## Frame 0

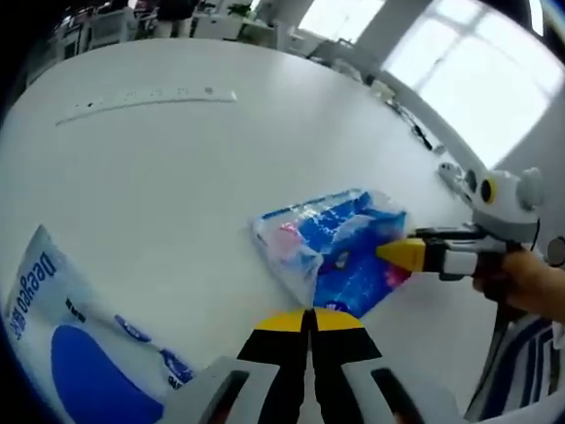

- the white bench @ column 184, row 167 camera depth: 17 cm
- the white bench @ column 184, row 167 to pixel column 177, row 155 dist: 2 cm
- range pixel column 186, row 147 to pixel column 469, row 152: 223 cm
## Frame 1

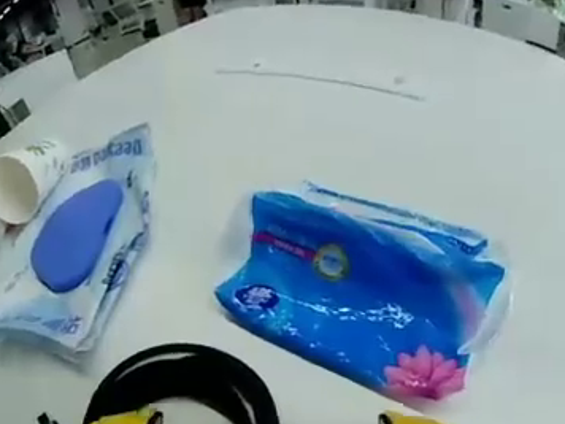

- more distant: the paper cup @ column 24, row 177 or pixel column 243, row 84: pixel column 243, row 84
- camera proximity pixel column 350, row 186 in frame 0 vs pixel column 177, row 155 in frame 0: pixel column 177, row 155 in frame 0
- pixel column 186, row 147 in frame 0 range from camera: 19 cm
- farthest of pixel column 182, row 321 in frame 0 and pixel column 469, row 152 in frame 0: pixel column 469, row 152 in frame 0
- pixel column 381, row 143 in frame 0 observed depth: 41 cm
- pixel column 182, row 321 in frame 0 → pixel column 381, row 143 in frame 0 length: 47 cm
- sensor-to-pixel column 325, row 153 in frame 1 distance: 27 cm
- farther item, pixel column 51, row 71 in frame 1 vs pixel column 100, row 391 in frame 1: pixel column 51, row 71 in frame 1
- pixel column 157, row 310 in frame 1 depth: 18 cm
